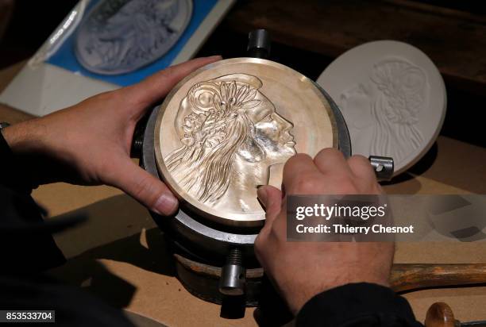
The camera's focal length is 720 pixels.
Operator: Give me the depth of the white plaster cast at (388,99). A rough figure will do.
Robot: 66 cm.
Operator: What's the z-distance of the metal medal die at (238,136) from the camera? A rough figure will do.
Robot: 52 cm.
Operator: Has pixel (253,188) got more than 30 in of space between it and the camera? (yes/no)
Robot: No.
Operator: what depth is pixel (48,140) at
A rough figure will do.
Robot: 53 cm.
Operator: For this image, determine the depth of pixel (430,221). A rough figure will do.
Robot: 62 cm.
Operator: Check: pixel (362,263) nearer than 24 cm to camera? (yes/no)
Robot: No.
